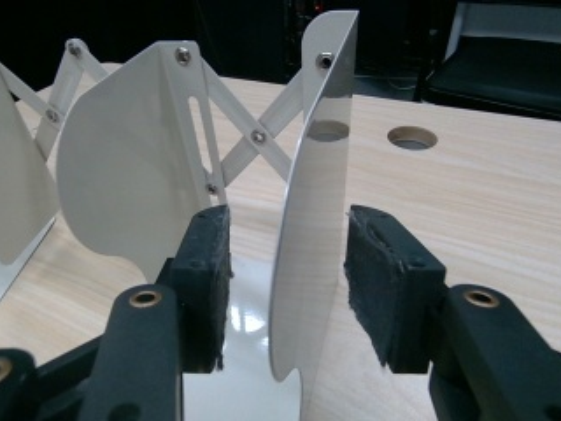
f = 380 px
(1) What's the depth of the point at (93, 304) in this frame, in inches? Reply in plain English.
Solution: The distance from the camera to the point at (93, 304) is 10.3 inches.
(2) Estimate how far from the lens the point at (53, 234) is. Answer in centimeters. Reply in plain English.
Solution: The range from the camera to the point at (53, 234) is 31.8 centimeters.
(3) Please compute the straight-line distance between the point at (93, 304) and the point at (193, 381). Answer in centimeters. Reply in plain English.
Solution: The estimated distance from the point at (193, 381) to the point at (93, 304) is 9.9 centimeters.
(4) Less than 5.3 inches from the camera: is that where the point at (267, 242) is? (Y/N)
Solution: N
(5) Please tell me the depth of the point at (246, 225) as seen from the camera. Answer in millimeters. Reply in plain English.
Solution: The depth of the point at (246, 225) is 317 millimeters.
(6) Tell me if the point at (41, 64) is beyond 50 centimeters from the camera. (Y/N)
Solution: Y
